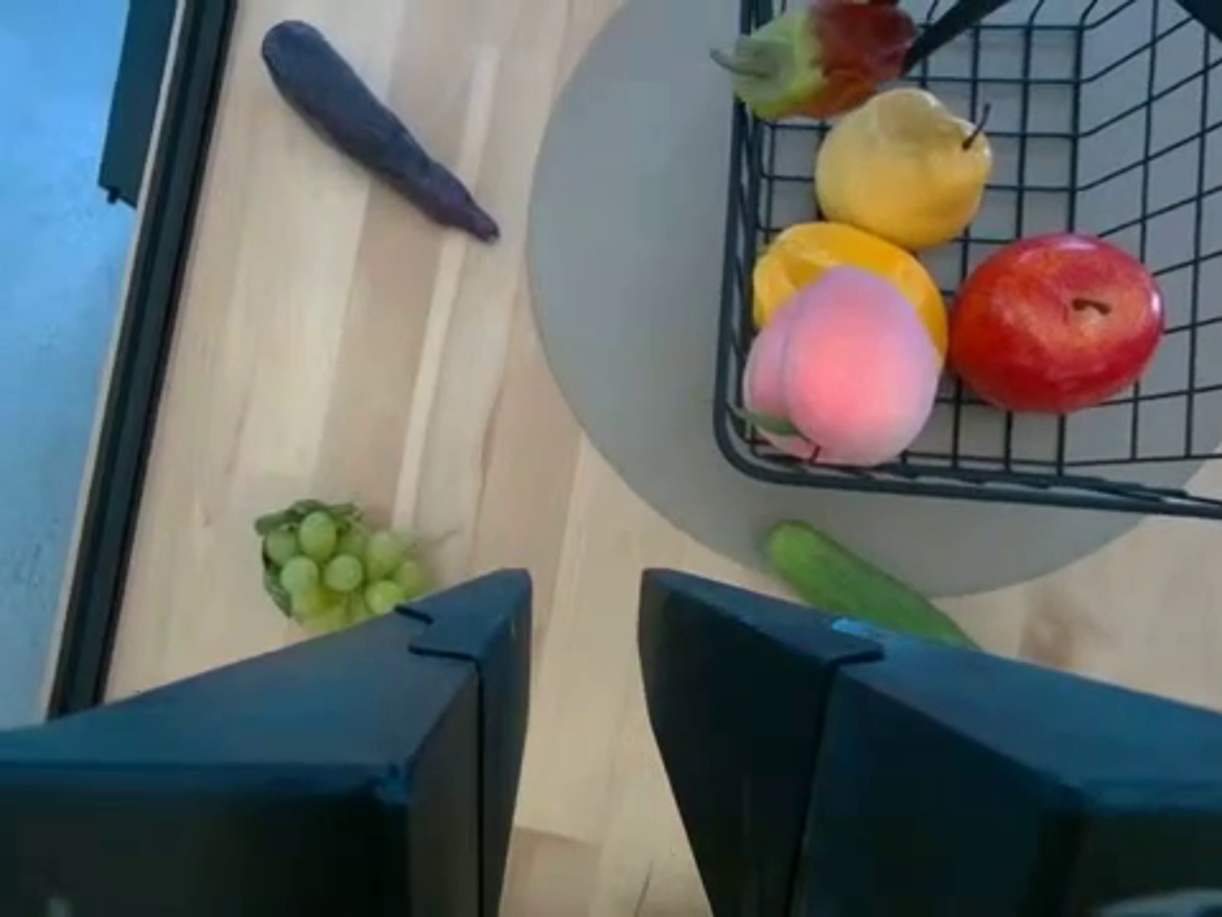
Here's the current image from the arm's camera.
- To pass between the yellow fruit @ (905, 156) and the purple eggplant @ (322, 87) without going around either, which side of the purple eggplant @ (322, 87) should the fingers skim past, left or right?
- right
- With scissors working down from the picture's top, which of the yellow fruit @ (905, 156) or the cucumber @ (838, 582) do they reach first?
- the yellow fruit
- If the robot kept only the left half of the image, would the cucumber @ (838, 582) still be visible?
- no
- If the photo is revealed on screen with an upward wipe, which of the purple eggplant @ (322, 87) or the cucumber @ (838, 582) shows up first?
- the cucumber
- Assuming the lens faces south, is the yellow fruit @ (905, 156) east or west of the purple eggplant @ (322, 87)?
- west
